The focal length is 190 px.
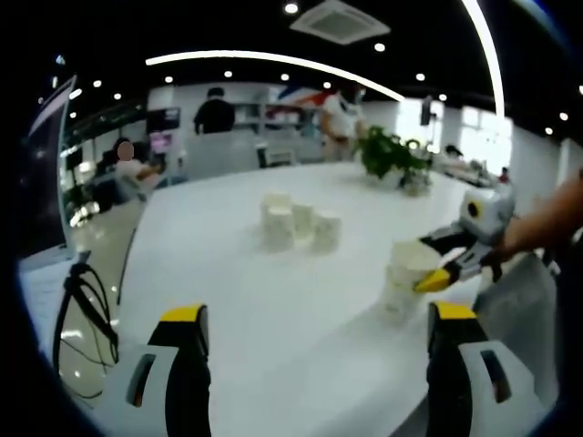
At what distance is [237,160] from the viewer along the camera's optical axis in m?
1.08

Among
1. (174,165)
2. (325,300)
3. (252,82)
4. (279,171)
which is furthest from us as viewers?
(252,82)

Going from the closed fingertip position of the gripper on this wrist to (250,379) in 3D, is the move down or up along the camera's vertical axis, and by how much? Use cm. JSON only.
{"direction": "down", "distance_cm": 13.7}

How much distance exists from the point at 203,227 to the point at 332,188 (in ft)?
1.86

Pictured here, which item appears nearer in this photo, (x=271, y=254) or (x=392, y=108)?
(x=271, y=254)

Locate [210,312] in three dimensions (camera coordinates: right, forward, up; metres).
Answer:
(-0.158, 0.253, -0.140)

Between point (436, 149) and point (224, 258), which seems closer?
point (224, 258)

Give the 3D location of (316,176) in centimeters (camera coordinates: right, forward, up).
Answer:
(2.8, 105.1, 26.2)

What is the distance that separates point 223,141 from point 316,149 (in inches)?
88.12

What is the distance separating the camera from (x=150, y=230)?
1.456ft

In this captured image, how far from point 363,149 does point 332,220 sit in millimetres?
646

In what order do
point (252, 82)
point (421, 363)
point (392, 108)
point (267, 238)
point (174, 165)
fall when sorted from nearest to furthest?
1. point (421, 363)
2. point (267, 238)
3. point (174, 165)
4. point (252, 82)
5. point (392, 108)

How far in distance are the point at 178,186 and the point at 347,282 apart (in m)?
0.99

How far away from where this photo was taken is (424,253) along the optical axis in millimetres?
226

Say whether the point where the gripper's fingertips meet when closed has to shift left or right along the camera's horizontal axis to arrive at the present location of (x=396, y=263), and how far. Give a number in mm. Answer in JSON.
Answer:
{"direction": "right", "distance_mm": 107}

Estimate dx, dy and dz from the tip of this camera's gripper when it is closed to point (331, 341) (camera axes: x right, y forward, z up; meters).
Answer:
(0.030, 0.106, -0.111)

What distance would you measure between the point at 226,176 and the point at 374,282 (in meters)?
0.98

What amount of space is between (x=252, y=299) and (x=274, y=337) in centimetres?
8.0

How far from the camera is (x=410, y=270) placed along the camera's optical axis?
205 millimetres

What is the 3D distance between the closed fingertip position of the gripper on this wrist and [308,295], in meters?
0.20

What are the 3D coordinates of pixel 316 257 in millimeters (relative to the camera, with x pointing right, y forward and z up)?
(11, 406, -70)

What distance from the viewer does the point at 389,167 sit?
32.83 inches

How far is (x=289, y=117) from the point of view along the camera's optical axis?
16.540ft

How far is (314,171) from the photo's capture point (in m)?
1.16

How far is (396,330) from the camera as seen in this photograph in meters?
0.24

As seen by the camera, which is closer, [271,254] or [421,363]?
[421,363]

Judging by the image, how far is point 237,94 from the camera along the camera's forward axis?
399.4cm
